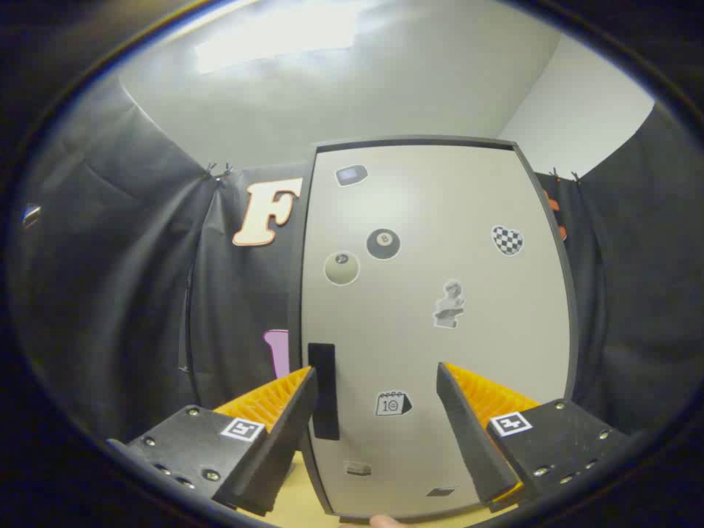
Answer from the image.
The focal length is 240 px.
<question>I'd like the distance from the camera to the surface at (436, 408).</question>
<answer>Approximately 201 millimetres.</answer>
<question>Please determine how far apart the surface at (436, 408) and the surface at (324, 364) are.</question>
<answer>Best guess: 135 millimetres.</answer>
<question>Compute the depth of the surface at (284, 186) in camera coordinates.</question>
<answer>I'd estimate 784 millimetres.</answer>
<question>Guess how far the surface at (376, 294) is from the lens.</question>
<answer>Looks like 258 millimetres.</answer>
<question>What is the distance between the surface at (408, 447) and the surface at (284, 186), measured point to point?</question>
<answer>Somewhere around 862 millimetres.</answer>
